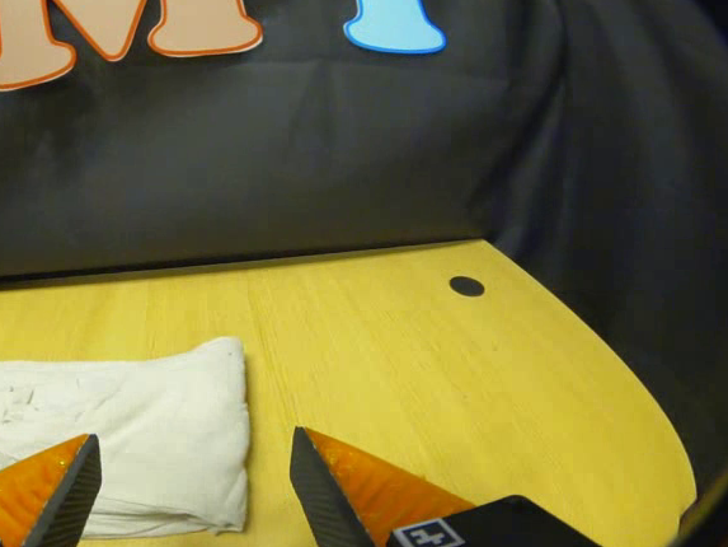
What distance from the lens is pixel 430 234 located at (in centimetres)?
72.2

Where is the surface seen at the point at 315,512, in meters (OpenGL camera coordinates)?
(-0.007, -0.089, -0.115)

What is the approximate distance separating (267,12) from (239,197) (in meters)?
0.302

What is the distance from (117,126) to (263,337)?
0.361 metres

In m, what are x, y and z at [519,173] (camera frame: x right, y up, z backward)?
(0.315, 0.201, -0.723)

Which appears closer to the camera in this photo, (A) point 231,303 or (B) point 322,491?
(B) point 322,491

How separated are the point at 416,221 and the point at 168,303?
0.429 meters

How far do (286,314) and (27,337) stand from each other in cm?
35.9

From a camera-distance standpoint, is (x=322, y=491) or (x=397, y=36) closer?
(x=322, y=491)

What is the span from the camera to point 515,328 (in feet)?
1.782

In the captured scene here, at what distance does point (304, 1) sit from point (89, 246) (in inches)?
20.11

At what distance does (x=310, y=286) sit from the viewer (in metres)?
0.587

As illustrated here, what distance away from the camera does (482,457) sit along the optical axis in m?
0.350

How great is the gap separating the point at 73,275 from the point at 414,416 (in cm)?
56.3

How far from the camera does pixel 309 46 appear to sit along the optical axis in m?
0.467

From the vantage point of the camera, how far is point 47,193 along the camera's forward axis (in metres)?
0.418

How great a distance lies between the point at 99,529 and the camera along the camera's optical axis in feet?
0.664

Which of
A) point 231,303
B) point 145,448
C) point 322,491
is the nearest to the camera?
point 322,491

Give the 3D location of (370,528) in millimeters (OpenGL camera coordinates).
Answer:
(10, -74, -90)

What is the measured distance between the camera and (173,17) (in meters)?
0.368

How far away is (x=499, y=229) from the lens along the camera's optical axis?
783 mm

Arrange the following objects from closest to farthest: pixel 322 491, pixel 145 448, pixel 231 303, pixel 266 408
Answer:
pixel 322 491, pixel 145 448, pixel 266 408, pixel 231 303

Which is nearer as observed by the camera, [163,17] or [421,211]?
[163,17]
